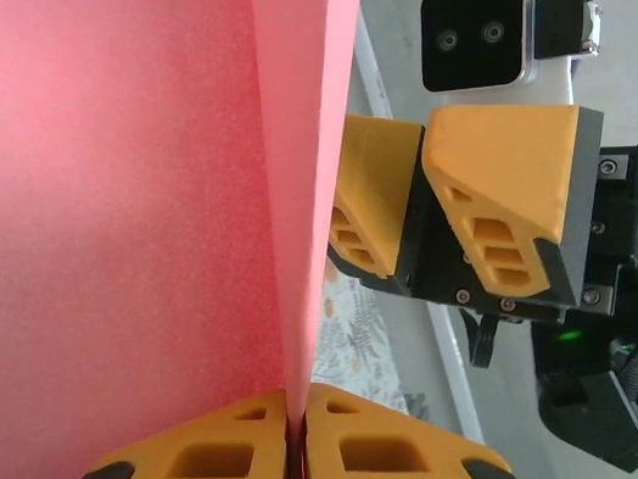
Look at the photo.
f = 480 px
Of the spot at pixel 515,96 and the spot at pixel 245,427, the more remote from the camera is the spot at pixel 515,96.
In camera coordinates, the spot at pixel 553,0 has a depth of 180 millimeters.
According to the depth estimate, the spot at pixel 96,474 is 60 millimeters from the camera.
